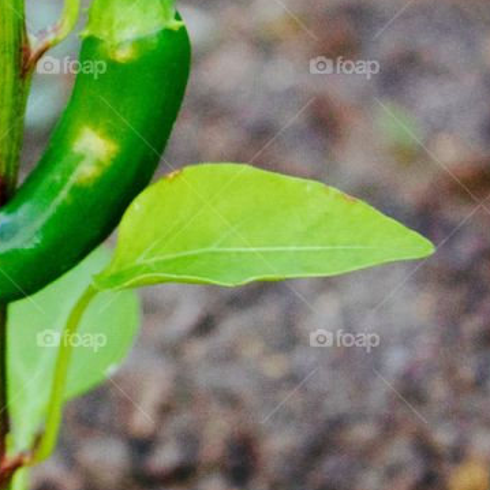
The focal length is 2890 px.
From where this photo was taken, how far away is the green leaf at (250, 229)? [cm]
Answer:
42.5 cm
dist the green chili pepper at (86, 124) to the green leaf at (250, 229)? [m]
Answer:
0.029 m
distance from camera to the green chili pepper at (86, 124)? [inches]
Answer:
16.9 in
